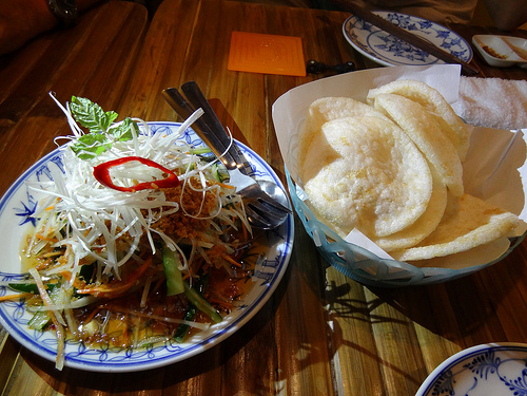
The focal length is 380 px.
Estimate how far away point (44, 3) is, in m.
0.508
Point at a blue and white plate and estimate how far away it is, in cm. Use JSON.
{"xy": [398, 46], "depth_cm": 54.4}
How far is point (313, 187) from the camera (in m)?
0.280
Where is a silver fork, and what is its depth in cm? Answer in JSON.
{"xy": [233, 159], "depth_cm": 35.5}
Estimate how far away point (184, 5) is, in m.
0.593
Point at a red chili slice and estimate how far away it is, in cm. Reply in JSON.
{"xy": [141, 186], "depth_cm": 28.3}
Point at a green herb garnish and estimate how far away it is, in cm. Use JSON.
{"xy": [98, 128], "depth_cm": 30.0}
